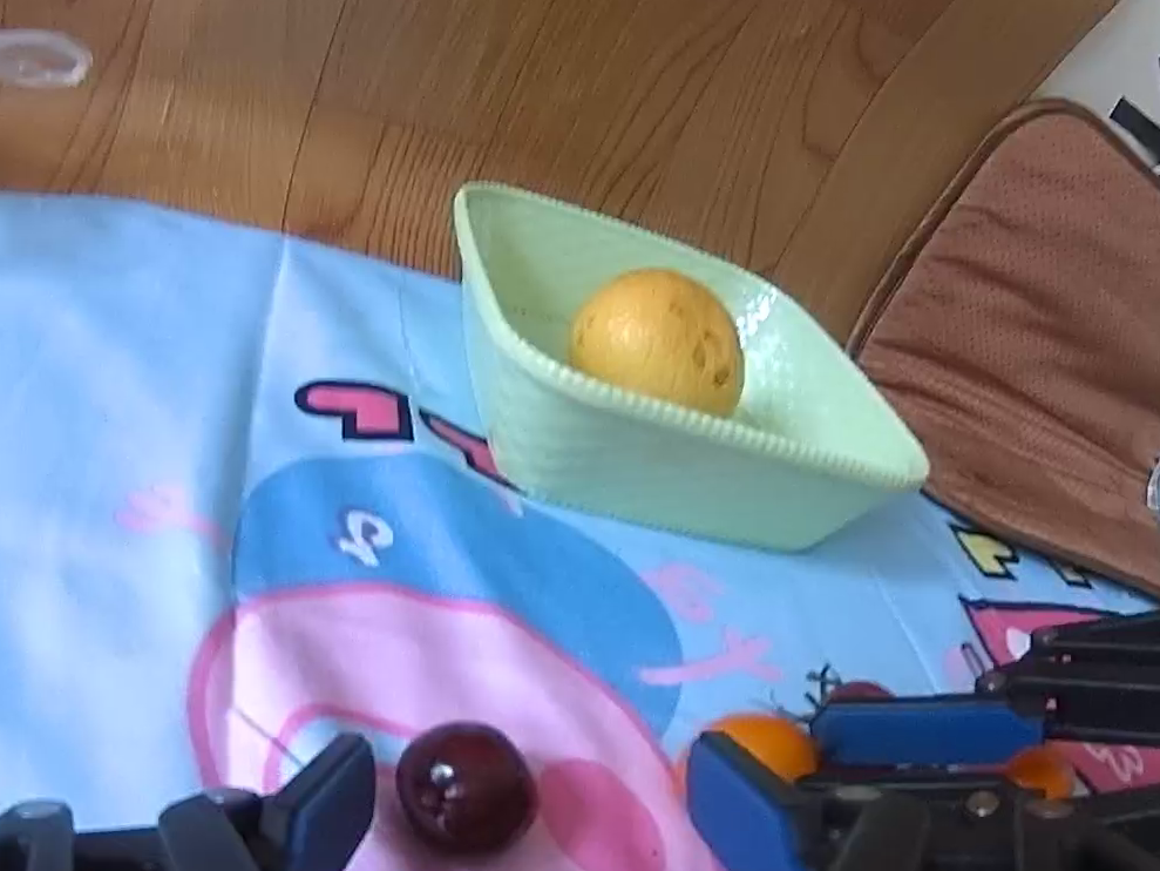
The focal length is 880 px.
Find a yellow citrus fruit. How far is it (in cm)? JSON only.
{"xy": [651, 332], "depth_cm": 28.4}
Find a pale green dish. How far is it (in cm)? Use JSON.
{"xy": [547, 427], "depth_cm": 26.0}
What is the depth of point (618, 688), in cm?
23.5
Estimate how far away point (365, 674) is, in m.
0.20
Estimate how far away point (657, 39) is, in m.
0.37
